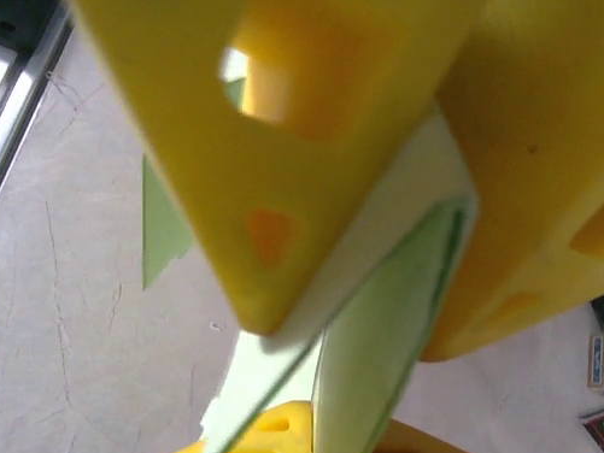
depth at the paper box near (382, 322):
6 cm
the spot at pixel (558, 412) z distance from camera:
45 cm
the spot at pixel (119, 422) z-depth:
30 cm
greater camera distance (the spot at pixel (205, 286), the spot at pixel (523, 428)):
The spot at pixel (523, 428)
farthest of the spot at pixel (508, 403) and the spot at pixel (424, 439):
The spot at pixel (508, 403)
sensor-to-spot at pixel (420, 419) distance:
39 cm
d(the spot at pixel (558, 412), the paper box near (382, 322)):
49 cm
